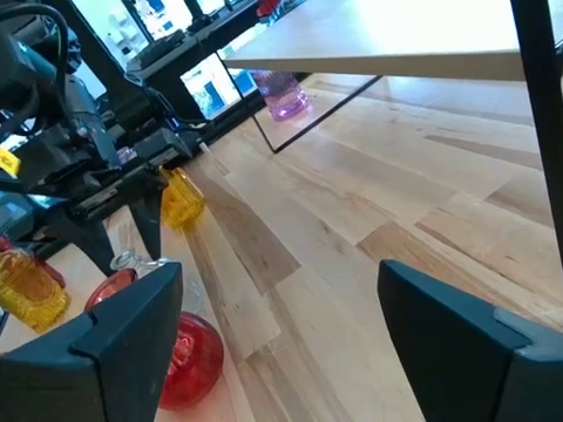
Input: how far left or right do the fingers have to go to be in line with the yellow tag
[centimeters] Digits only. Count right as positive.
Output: -20.5
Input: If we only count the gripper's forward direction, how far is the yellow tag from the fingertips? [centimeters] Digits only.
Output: 19.6
